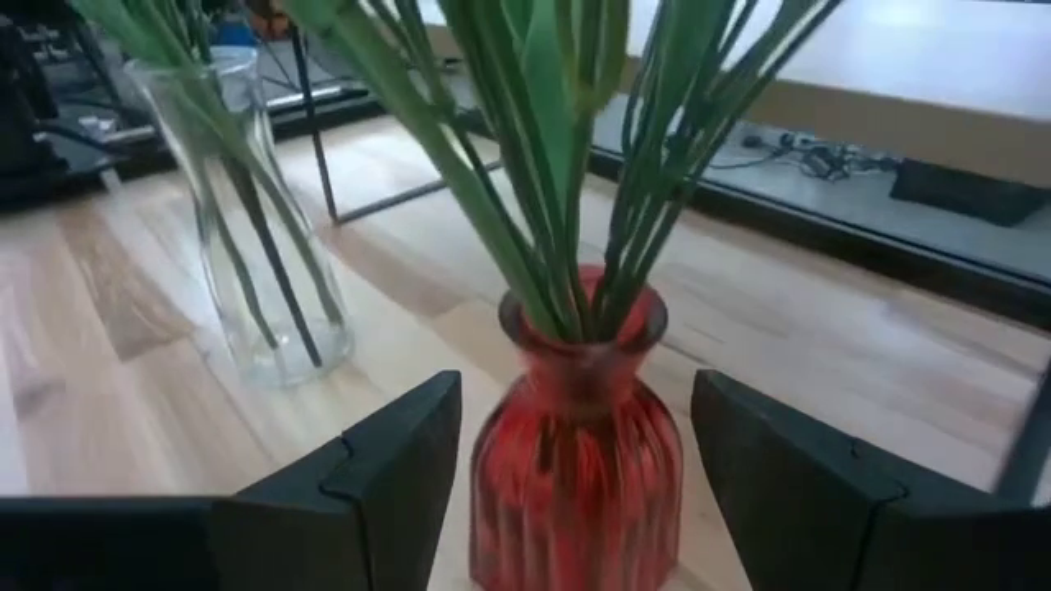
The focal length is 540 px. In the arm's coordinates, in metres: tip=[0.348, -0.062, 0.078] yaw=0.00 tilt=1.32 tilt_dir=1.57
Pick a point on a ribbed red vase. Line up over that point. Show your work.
Ribbed red vase: at (573, 468)
Going straight down, the gripper lands at: (572, 478)
Gap right in the image ≈ 0.000 m
Gap up in the image ≈ 0.002 m
Image right, in the arm's axes = (cos(yaw), sin(yaw)) = (cos(0.00), sin(0.00)) = (1.000, 0.000)
Image up, in the arm's axes = (-sin(yaw), cos(yaw)) = (0.000, 1.000)
Move = gap right × image right + gap up × image up = 0.000 × (1.000, 0.000) + 0.002 × (0.000, 1.000) = (0.000, 0.002) m
Goal = tip + move = (0.348, -0.062) + (0.000, 0.002) = (0.348, -0.060) m
Distance to move = √(0.000² + 0.002²) = 0.002 m
Lined up before the move (within 0.02 m)? 0.002 < 0.02, so yes
